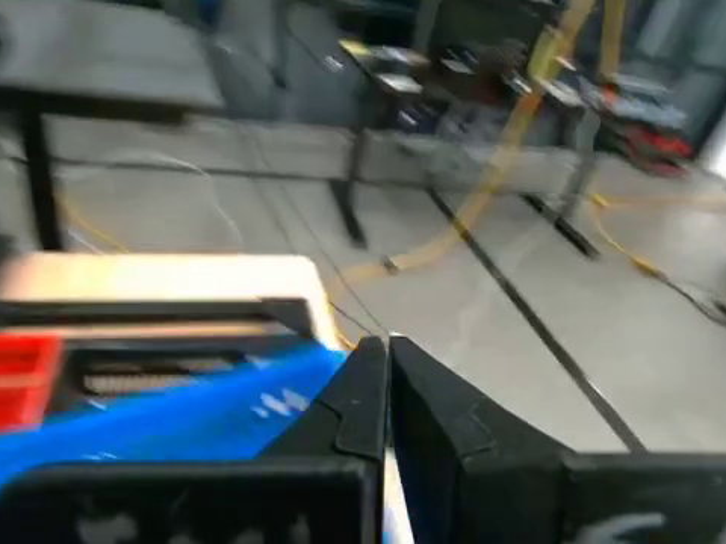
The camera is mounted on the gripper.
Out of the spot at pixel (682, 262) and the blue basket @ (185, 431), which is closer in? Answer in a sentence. The blue basket @ (185, 431) is closer to the camera.
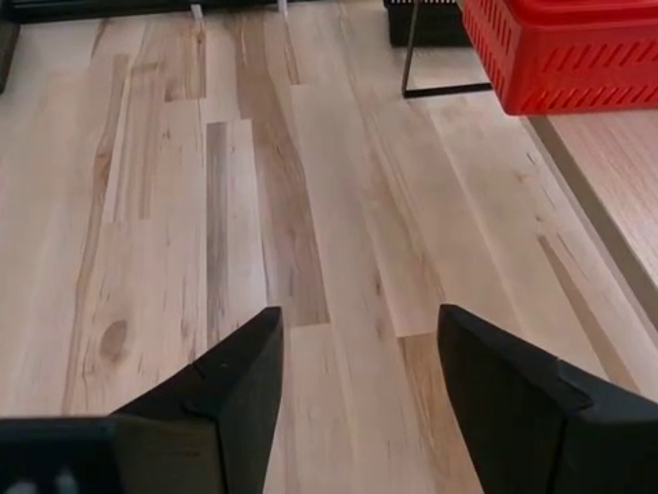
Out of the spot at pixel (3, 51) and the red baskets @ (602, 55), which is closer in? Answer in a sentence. The red baskets @ (602, 55) is closer to the camera.
